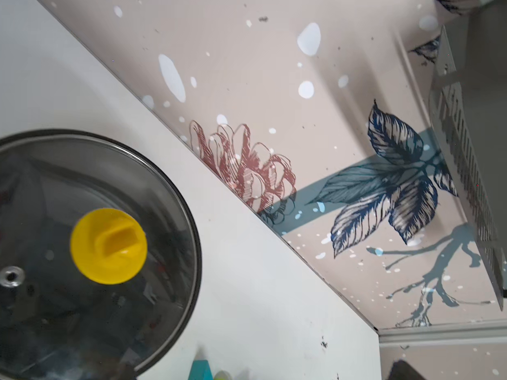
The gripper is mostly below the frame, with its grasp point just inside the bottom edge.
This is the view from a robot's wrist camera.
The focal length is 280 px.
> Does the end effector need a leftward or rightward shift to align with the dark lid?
left
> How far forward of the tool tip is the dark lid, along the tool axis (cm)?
4.7
